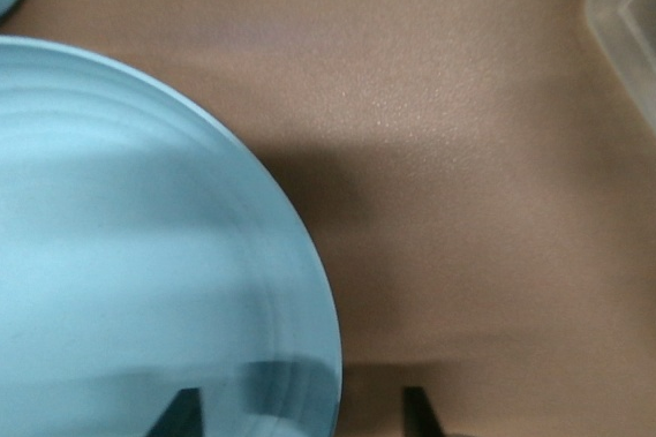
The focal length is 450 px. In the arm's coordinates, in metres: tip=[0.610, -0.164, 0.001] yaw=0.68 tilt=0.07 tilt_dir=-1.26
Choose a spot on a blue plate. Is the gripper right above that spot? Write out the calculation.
Blue plate: at (111, 249)
Where the gripper would land: (303, 401)
Offset right in the image ≈ -0.067 m
Offset up in the image ≈ 0.057 m
Image right, in the arm's axes = (cos(yaw), sin(yaw)) = (cos(0.68), sin(0.68)) = (0.778, 0.629)
Image up, in the arm's axes = (-sin(yaw), cos(yaw)) = (-0.629, 0.778)
Move = offset right × image right + offset up × image up = -0.067 × (0.778, 0.629) + 0.057 × (-0.629, 0.778) = (-0.088, 0.002) m
New position = tip + move = (0.610, -0.164) + (-0.088, 0.002) = (0.522, -0.162) m
Length of the move = √((-0.088)² + 0.002²) = 0.088 m
Lined up (within 0.02 m)? 0.088 ≥ 0.02, so no
